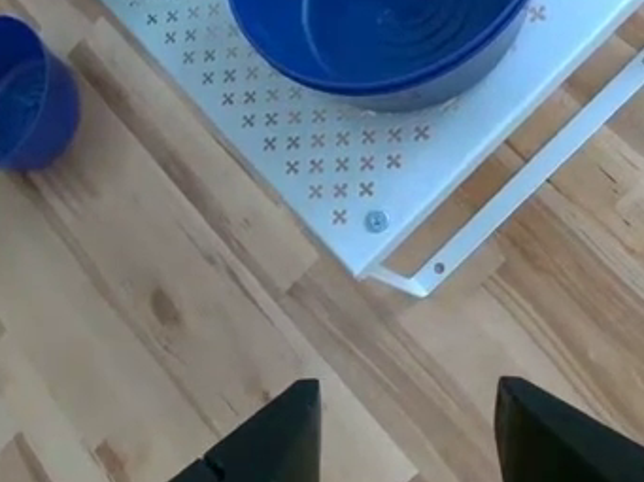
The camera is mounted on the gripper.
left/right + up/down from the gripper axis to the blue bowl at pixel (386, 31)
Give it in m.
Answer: right 0.001 m, up 0.071 m
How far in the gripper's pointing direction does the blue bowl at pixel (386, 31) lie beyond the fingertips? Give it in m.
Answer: 0.174 m
